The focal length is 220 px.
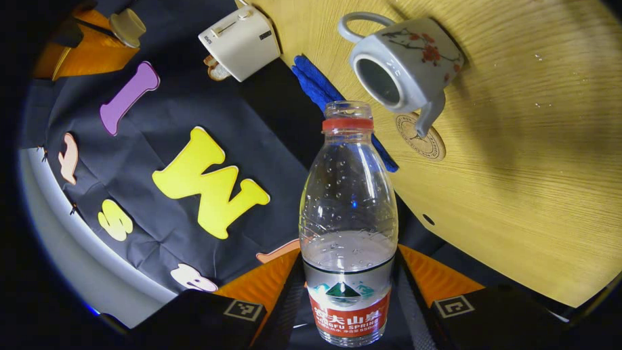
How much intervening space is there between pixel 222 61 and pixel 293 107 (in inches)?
10.31

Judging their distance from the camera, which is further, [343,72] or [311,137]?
[311,137]

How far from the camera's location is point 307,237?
101 mm

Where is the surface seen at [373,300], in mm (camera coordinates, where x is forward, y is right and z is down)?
(94, 29, 76)

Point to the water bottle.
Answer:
[348, 231]

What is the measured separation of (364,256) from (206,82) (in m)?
0.670

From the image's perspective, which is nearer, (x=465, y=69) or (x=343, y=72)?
(x=465, y=69)

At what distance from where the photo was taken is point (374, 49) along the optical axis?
88 millimetres

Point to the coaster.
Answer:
[421,137]

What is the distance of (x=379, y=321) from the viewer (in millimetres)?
100

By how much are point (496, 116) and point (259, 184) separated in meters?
0.609

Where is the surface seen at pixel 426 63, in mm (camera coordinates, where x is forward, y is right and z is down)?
(84, 56, -64)

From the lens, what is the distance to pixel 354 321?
9.3 cm

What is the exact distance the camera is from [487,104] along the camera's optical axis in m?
0.105

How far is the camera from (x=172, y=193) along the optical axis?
63.4 cm

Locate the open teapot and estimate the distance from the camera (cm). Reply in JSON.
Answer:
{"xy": [404, 70], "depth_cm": 8.4}

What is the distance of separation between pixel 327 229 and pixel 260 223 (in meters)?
0.625

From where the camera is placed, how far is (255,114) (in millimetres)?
583

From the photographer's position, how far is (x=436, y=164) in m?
0.251

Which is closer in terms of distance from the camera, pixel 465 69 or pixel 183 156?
pixel 465 69
